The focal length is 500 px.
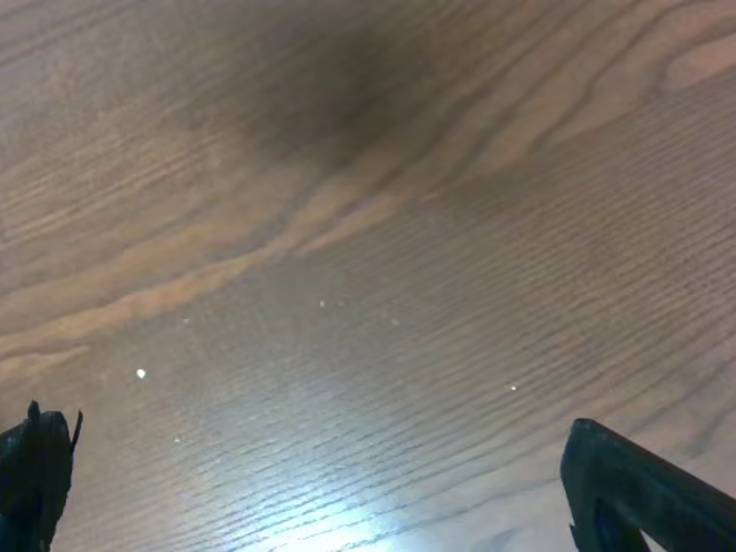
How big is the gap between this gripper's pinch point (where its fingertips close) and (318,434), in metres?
0.19

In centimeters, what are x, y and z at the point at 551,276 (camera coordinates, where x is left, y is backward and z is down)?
(-9.9, -28.2, 0.0)

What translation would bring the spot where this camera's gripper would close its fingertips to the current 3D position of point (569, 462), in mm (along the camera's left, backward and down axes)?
(-48, -4, 1)

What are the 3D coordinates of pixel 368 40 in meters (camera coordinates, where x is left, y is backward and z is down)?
(0.000, -0.295, -0.139)

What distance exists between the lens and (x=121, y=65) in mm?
297

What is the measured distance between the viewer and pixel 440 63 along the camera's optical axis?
29.3cm

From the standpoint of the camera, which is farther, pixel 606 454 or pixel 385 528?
pixel 385 528

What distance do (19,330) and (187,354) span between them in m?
0.11

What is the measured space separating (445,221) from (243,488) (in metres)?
0.19

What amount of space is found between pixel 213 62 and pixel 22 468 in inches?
10.91

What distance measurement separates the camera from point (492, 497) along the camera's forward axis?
274 millimetres

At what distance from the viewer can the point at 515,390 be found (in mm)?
278

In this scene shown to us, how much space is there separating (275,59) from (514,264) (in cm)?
18.5

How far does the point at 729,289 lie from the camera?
0.920ft

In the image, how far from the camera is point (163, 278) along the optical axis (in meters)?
0.29

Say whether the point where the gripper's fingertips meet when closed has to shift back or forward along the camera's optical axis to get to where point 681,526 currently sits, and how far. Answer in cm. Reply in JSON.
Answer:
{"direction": "back", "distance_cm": 2.4}

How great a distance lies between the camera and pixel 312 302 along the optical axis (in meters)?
0.28

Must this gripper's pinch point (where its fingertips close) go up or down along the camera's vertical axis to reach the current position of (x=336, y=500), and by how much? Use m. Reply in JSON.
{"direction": "down", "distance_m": 0.090}

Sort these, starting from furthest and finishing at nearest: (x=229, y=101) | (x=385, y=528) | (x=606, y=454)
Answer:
(x=229, y=101) → (x=385, y=528) → (x=606, y=454)

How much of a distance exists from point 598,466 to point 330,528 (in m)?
0.22

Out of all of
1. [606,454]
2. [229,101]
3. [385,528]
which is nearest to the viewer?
[606,454]

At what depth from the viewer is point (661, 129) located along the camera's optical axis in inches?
11.31

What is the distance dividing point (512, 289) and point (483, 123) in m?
0.10

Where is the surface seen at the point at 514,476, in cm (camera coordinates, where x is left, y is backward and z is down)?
(-7.7, -27.4, 10.7)

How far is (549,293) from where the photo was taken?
0.924 feet
